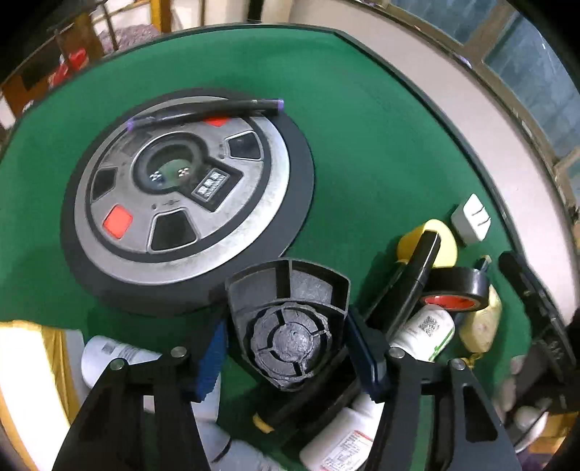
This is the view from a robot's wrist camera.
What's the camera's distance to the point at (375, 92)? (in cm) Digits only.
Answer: 27.0
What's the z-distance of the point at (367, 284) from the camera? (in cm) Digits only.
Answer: 15.8
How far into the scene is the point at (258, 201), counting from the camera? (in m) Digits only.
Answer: 0.158
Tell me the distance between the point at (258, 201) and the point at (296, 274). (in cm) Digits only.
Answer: 7.2
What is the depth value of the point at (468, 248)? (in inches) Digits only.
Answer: 7.6
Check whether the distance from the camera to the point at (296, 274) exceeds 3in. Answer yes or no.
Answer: yes
